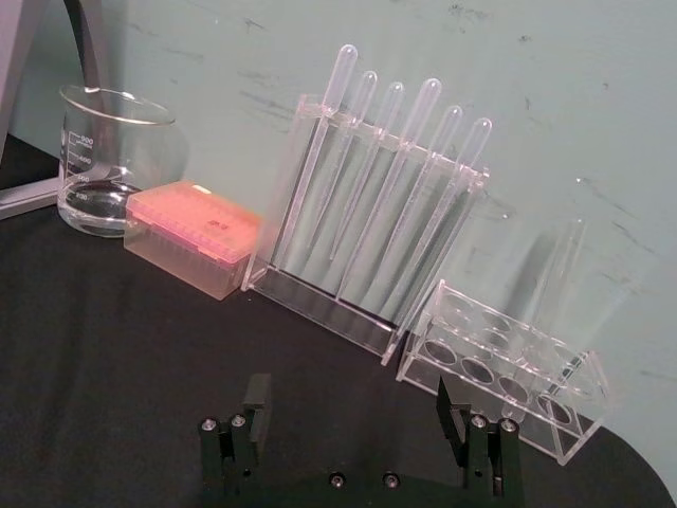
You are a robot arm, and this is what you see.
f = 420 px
What is the depth value of the surface at 635,166?
a: 155 mm
b: 325 mm
c: 224 mm
Answer:
b
What is the depth value of the surface at 69,470?
a: 429 mm
b: 213 mm
Answer:
b
What is the depth value of the surface at 310,60?
a: 371 mm
b: 584 mm
Answer:
a
What is the depth value of the surface at 125,131?
a: 134 mm
b: 83 mm
c: 215 mm
d: 347 mm
Answer:
d
What is the depth value of the surface at 317,115?
a: 218 mm
b: 998 mm
c: 362 mm
d: 601 mm
Answer:
c
